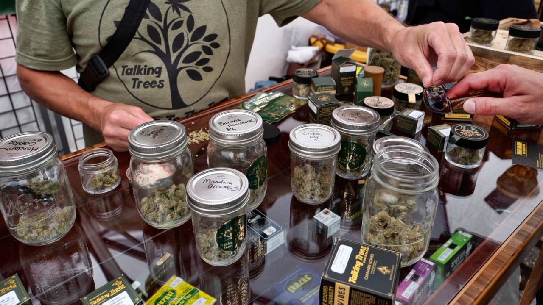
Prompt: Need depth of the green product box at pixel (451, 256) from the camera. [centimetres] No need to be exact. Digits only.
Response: 59

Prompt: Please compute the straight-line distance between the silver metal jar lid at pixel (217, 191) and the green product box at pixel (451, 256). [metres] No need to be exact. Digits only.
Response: 0.28

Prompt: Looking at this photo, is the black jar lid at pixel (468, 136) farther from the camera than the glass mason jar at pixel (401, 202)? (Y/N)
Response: Y.

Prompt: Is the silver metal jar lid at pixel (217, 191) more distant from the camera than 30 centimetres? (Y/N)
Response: Y.

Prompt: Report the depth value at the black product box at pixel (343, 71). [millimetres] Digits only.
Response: 956

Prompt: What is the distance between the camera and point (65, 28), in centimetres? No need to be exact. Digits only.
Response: 85

